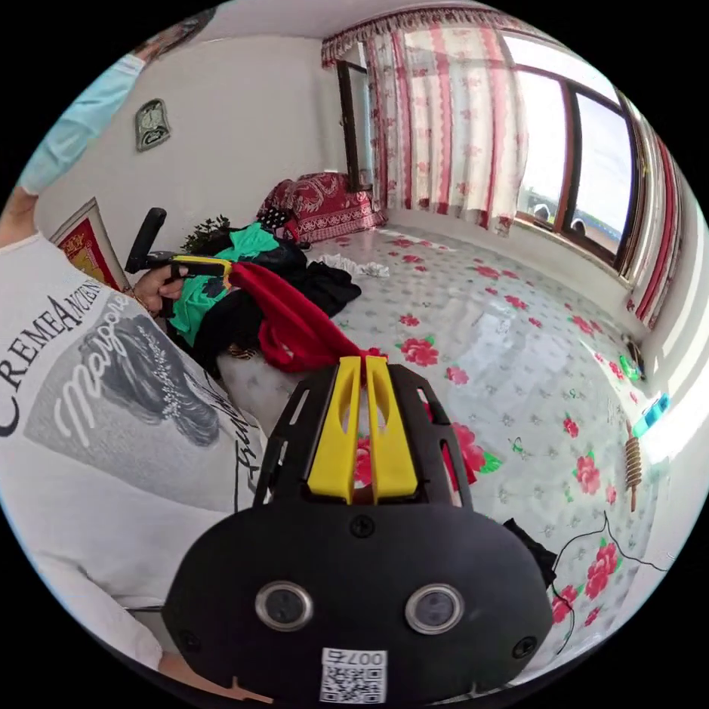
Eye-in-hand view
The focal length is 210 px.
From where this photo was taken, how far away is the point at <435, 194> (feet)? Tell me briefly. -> The point at <435, 194> sits about 6.5 feet away.
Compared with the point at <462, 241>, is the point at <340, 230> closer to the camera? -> no
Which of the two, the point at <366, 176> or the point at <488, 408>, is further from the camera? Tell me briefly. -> The point at <366, 176> is further.
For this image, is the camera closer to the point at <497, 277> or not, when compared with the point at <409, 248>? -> yes
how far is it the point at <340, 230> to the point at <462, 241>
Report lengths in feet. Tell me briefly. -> Roughly 5.1 feet in a straight line.
